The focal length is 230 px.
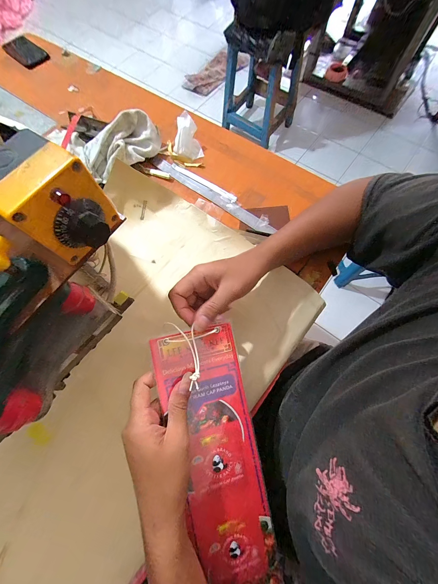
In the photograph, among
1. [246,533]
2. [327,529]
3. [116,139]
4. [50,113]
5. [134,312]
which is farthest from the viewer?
[50,113]

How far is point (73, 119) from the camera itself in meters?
0.511

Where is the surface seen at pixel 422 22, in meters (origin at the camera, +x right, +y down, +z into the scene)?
(1.145, -1.521, 1.275)

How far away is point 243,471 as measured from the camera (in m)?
0.288

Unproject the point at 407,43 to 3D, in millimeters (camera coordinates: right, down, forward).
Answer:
(1122, -1475, 1345)

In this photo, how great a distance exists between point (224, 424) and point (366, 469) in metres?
0.154

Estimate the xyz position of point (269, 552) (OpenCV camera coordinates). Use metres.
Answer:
(0.064, 0.334, 0.289)

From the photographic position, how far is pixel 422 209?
0.866ft

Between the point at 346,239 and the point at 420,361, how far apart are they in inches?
10.41

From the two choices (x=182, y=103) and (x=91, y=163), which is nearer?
(x=91, y=163)

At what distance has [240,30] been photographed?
1.197 m

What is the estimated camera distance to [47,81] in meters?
0.647

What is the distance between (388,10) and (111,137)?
220.9cm

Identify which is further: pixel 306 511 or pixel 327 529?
pixel 306 511

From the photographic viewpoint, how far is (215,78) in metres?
1.900

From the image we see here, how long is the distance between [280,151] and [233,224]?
1534mm

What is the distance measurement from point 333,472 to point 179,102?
2.519 meters

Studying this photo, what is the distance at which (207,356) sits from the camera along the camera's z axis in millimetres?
294

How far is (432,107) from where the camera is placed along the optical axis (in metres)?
1.625

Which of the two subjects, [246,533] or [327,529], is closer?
[327,529]

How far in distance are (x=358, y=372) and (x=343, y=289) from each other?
1.111 metres

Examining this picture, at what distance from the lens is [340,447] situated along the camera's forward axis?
0.753ft

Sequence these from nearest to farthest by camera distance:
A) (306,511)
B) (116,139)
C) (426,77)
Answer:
(306,511), (116,139), (426,77)
